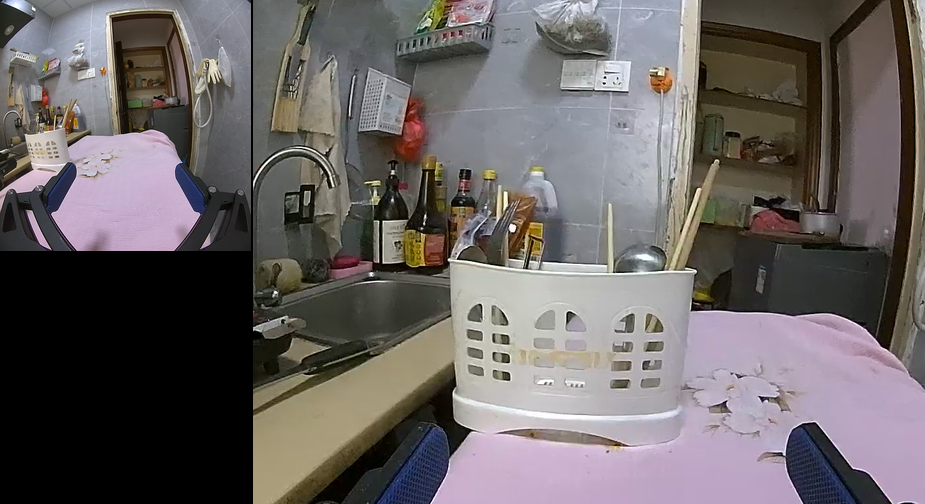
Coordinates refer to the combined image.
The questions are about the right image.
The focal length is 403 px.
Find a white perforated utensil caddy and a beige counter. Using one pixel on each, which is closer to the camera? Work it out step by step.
White perforated utensil caddy: at (572, 342), depth ≈ 27.4 cm
Beige counter: at (285, 434), depth ≈ 21.8 cm
Comparison: 21.8 < 27.4
Closer to the camera: beige counter
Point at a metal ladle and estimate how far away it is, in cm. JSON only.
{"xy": [641, 258], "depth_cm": 32.9}
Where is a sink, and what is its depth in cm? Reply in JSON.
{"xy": [369, 310], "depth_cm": 75.2}
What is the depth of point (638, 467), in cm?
26.2
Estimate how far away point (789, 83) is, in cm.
194.6
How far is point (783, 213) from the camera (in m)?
1.97
